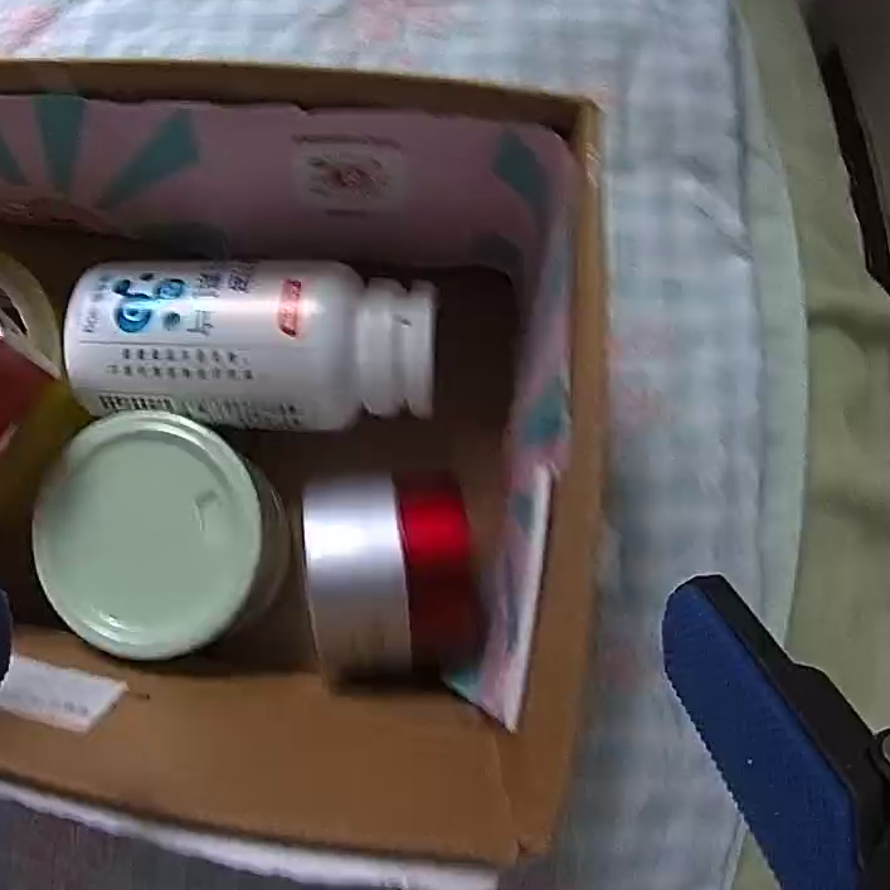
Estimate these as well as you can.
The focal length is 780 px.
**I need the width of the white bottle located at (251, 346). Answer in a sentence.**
It measures about 46 millimetres.

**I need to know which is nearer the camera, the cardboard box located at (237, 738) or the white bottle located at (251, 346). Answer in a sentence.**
The cardboard box is the nearer one.

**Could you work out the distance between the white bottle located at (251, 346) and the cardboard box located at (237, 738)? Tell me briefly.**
Roughly 101 millimetres.

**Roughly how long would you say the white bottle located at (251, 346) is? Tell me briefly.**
close to 105 millimetres

